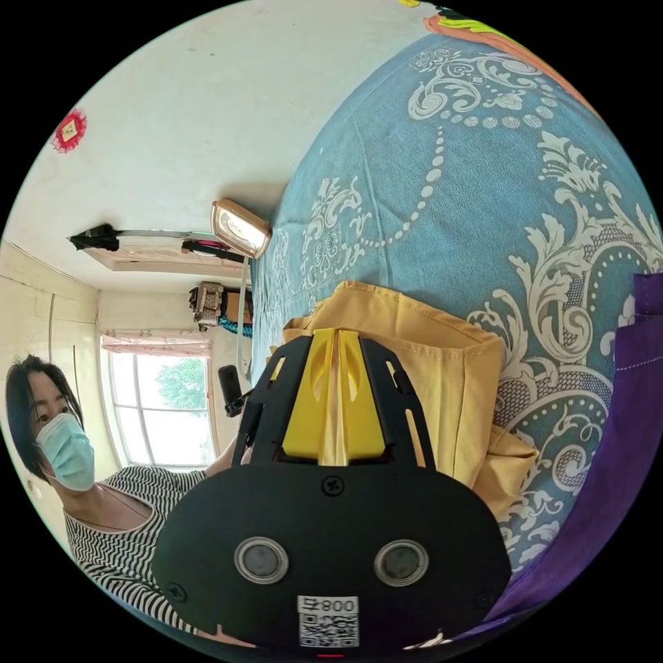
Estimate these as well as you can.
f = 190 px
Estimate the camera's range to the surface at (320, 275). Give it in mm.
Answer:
Roughly 396 millimetres.
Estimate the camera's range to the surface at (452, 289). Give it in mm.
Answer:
Roughly 153 millimetres.
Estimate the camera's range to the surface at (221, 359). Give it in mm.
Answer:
Roughly 3190 millimetres.
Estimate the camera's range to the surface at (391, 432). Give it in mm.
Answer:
Roughly 64 millimetres.
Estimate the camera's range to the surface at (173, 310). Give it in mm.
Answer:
Roughly 2685 millimetres.
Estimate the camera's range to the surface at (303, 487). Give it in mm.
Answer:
Roughly 43 millimetres.
